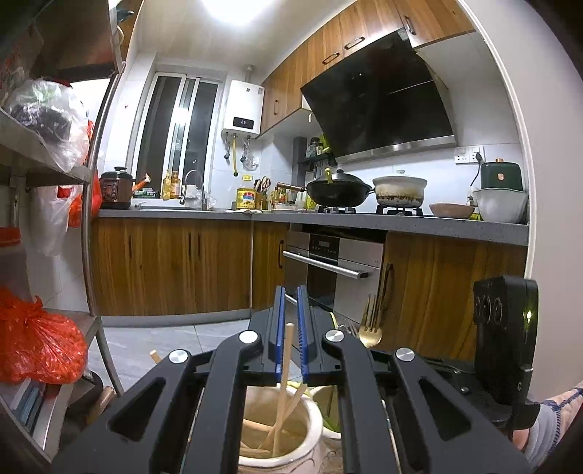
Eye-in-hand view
nearer item, pixel (252,98) vs pixel (295,235) ... pixel (295,235)
pixel (323,152) to pixel (295,235) dist ... 802 mm
pixel (323,152) distance from lens ... 1525 mm
sensor-to-pixel (367,126) distance ... 1129 mm
camera range to pixel (115,245) ... 1068 mm
distance from pixel (115,245) to pixel (316,399) ... 1408 mm
lens-to-pixel (316,399) distance ... 174 mm
